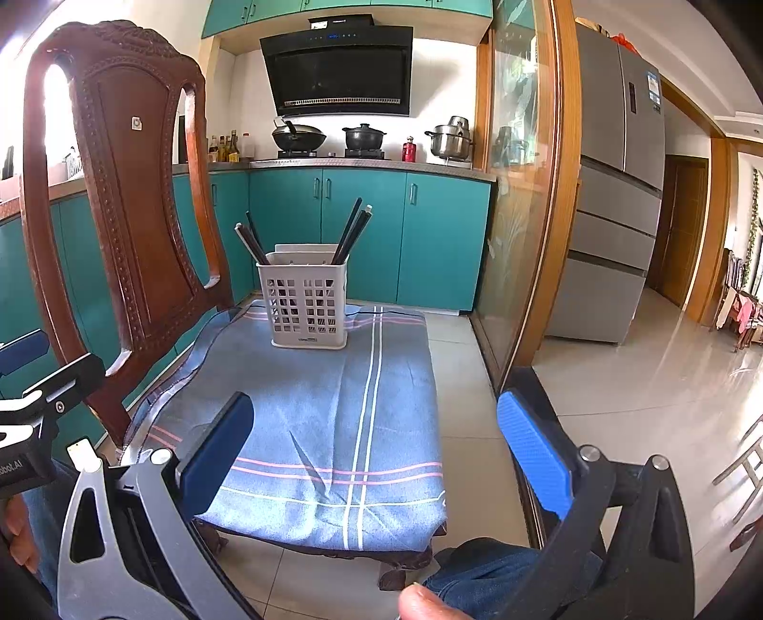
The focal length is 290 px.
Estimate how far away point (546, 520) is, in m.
0.545
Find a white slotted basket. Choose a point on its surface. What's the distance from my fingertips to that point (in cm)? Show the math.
Where the fingertips would meet: at (379, 390), depth ~ 12.9 cm
White slotted basket: at (303, 289), depth ~ 45.1 cm
Ahead = object depth - fingertip depth = 45.1 - 12.9 = 32.2 cm
Right of the fingertips ~ -11.7 cm
Down from the fingertips ~ -6.8 cm
Distance = sqrt(ahead**2 + right**2 + down**2) = sqrt(32.2**2 + (-11.7)**2 + (-6.8)**2) = 34.9 cm
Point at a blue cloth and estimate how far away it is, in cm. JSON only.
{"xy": [337, 466], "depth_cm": 28.4}
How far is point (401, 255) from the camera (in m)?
1.484
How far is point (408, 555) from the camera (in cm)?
20.8
